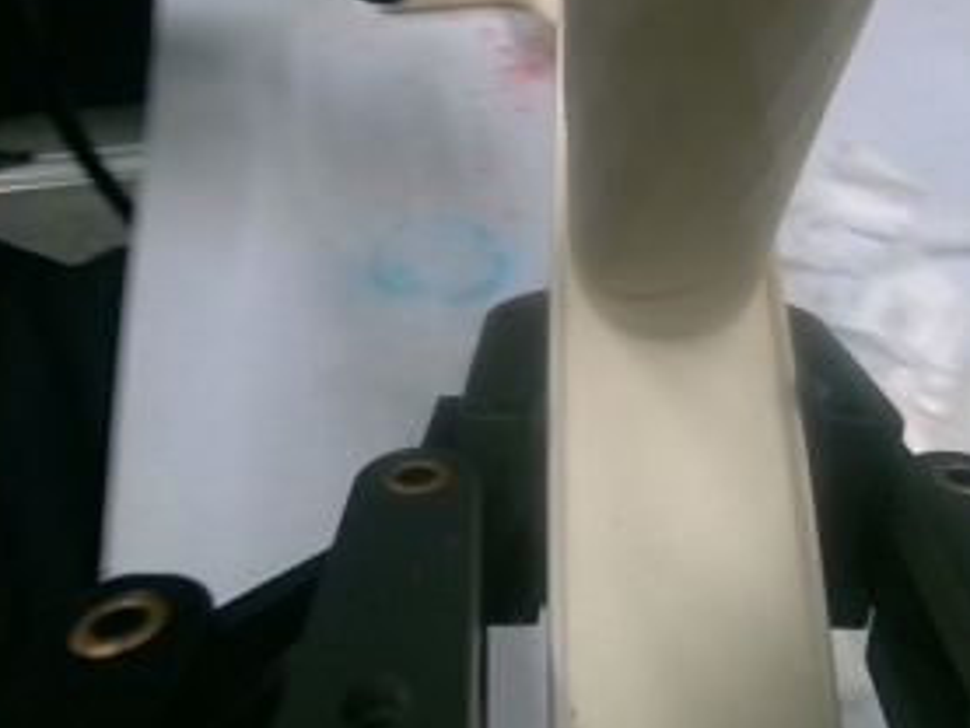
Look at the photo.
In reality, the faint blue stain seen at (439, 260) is 5.0 centimeters wide.
